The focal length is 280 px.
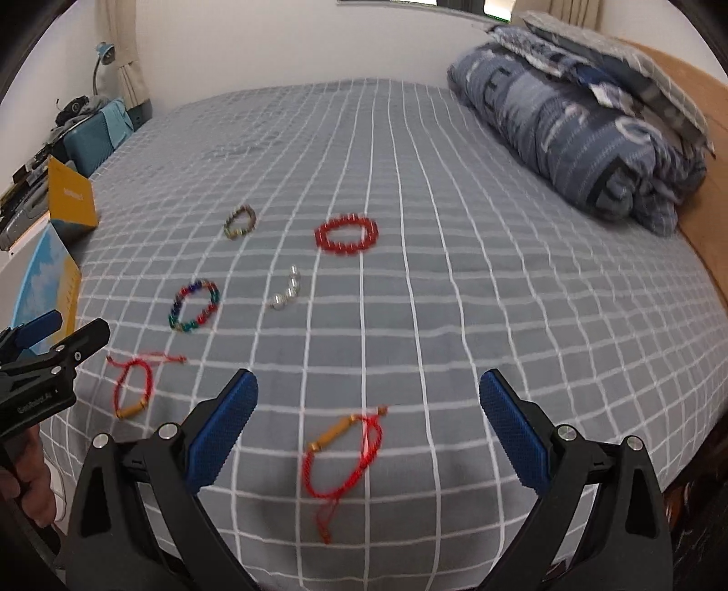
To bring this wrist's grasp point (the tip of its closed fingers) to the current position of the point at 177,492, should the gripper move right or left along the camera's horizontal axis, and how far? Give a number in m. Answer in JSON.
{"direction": "left", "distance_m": 0.046}

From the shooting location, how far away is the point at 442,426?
20.0cm

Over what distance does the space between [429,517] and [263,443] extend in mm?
134

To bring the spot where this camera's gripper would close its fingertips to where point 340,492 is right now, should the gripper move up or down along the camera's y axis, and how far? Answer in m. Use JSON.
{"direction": "down", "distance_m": 0.101}

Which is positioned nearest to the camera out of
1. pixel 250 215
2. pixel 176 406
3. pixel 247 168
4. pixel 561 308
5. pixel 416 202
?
pixel 176 406

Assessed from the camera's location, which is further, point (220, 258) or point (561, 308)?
point (220, 258)

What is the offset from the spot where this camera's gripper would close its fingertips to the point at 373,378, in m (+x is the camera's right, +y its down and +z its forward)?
(0.000, 0.032, 0.098)

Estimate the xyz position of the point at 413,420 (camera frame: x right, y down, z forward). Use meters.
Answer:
(0.033, 0.098, 0.204)

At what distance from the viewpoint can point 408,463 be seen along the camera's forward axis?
0.178 meters

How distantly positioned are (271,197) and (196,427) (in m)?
0.407

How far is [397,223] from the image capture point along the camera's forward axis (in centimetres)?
36.1

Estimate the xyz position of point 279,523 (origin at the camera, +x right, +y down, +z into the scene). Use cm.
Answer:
(-6.5, 16.1, 14.1)

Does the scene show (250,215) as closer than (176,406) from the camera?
No

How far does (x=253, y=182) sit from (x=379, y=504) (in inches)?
19.91

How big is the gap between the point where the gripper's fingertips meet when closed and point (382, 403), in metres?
0.098

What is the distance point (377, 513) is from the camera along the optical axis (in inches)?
5.94

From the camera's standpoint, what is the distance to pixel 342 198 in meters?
0.403

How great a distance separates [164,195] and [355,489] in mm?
607

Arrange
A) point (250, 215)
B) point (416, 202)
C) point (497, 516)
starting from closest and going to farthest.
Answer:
point (497, 516) < point (250, 215) < point (416, 202)

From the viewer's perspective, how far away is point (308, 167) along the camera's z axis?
1.604 feet

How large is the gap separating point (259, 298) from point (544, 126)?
634mm

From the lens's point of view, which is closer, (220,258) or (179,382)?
(179,382)

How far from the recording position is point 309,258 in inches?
12.26

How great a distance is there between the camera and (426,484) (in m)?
0.165

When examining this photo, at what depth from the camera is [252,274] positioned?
29.2cm

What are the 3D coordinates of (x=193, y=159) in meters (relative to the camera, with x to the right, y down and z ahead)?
(-0.469, -0.358, 0.563)

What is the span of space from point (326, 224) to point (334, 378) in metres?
0.202
